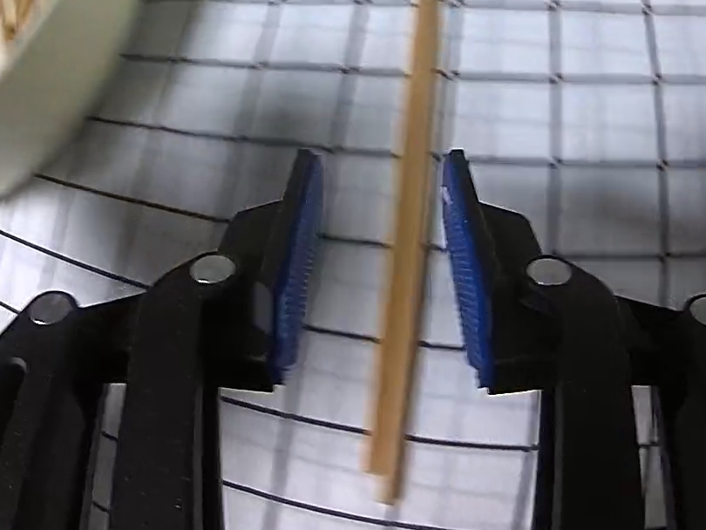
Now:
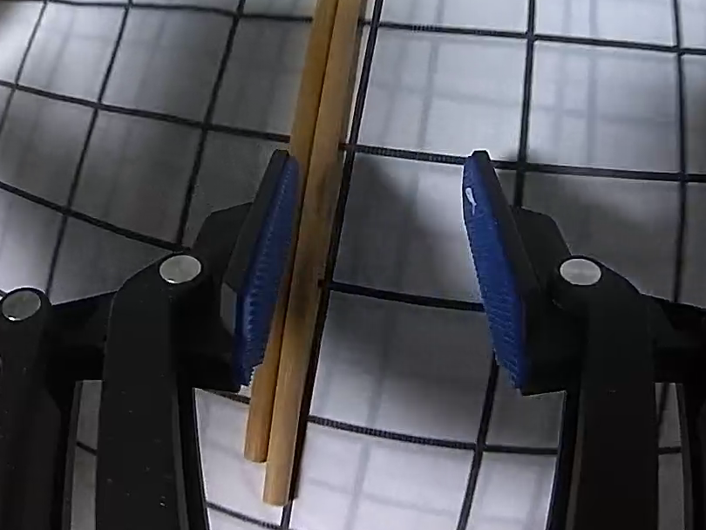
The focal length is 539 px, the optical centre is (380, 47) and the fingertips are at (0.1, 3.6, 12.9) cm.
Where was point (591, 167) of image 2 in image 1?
[597, 254]
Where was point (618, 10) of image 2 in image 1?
[619, 138]
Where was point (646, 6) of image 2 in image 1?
[639, 133]
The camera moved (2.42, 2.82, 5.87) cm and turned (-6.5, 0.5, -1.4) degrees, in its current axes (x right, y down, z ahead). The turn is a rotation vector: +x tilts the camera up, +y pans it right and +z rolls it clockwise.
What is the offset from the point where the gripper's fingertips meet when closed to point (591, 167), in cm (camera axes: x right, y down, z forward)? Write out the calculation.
Match in image 1: (597, 254)
Lens distortion: too large to triangulate
Depth by eye: about 13.7 cm
Right of the camera: about 5.8 cm
Down from the camera: about 3.3 cm
Offset = (right, down, depth) - fingertips = (5.8, 3.3, 13.7) - (0.1, 3.6, 12.9) = (5.7, -0.3, 0.8) cm
Is that point where the fingertips would close? no
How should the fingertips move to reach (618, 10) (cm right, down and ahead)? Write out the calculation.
Match in image 1: (619, 138)
Lens distortion: too large to triangulate
Depth by eye: about 15.5 cm
Right of the camera: about 7.4 cm
Down from the camera: about -1.1 cm
Offset = (right, down, depth) - fingertips = (7.4, -1.1, 15.5) - (0.1, 3.6, 12.9) = (7.3, -4.7, 2.6) cm
Is that point where the fingertips would close? no
